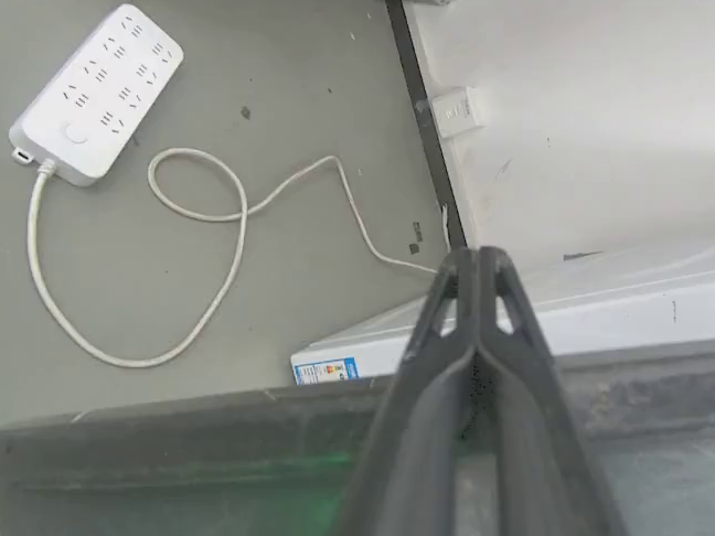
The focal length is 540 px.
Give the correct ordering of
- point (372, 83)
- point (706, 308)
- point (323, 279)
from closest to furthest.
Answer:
point (706, 308) < point (323, 279) < point (372, 83)

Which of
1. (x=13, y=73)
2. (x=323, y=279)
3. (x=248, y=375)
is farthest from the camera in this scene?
(x=323, y=279)

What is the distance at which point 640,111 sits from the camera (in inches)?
37.21

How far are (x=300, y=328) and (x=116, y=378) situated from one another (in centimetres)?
26.7

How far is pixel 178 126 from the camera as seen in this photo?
79.9 cm

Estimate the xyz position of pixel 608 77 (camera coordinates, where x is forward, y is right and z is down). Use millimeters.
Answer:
(976, 492, -379)

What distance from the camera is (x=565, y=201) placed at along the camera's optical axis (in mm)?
1065

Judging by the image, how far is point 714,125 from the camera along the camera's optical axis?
86.6 centimetres

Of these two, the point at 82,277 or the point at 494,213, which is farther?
the point at 494,213

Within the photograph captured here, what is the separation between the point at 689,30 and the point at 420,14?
0.608 m

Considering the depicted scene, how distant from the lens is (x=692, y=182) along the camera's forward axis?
0.903 metres

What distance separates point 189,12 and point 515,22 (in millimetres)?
642

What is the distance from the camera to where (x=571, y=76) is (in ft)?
3.361

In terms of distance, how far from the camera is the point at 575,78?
3.343ft

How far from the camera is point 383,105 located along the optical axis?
3.817 ft

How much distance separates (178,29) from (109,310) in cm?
42.2

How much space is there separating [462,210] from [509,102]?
0.266 metres

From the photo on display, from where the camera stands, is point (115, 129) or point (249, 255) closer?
point (115, 129)

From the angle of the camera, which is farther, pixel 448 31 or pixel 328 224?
pixel 448 31

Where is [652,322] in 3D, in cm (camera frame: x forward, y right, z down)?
(47.0, 27.7, 5.5)

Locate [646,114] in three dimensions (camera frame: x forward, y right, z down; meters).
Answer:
(0.940, 0.552, -0.298)

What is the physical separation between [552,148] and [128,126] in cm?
76.7

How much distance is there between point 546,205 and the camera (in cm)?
109.2
